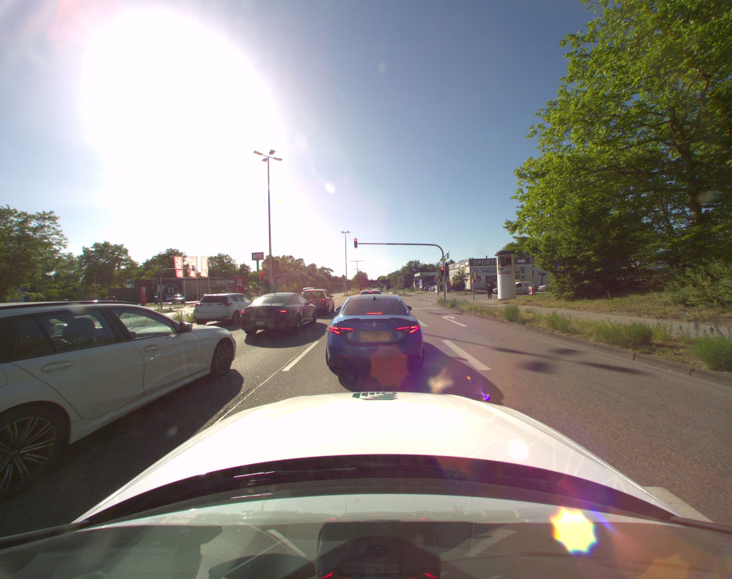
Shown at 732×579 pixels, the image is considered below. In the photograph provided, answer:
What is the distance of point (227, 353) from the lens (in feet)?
16.8

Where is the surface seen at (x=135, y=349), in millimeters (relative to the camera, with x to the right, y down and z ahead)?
(-2716, 704, 3155)

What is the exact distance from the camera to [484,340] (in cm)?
795

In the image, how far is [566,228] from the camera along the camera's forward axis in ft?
53.9

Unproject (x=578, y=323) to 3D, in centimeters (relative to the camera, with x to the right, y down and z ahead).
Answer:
(674, 114, 891)

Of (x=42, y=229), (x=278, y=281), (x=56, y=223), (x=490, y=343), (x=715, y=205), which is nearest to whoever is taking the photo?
(x=490, y=343)

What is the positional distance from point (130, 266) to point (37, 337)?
329ft

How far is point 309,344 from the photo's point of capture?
25.4ft

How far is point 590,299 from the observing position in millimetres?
13854

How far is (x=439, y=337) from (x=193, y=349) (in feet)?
21.4

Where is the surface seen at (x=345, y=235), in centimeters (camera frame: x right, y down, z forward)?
(-572, -1160, 6179)

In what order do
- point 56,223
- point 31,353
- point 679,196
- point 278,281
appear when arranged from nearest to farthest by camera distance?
point 31,353, point 679,196, point 56,223, point 278,281

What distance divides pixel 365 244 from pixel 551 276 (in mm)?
14532

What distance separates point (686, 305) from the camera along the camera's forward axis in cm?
962

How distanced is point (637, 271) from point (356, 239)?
60.6ft

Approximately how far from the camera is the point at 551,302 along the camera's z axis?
15.9 meters

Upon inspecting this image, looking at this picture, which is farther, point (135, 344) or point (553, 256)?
point (553, 256)

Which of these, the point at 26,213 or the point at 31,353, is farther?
the point at 26,213

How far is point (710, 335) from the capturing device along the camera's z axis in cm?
566

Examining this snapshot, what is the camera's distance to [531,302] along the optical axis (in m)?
17.3

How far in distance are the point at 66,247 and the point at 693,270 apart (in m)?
38.7

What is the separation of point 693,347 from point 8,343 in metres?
8.77

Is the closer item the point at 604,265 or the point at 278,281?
the point at 604,265
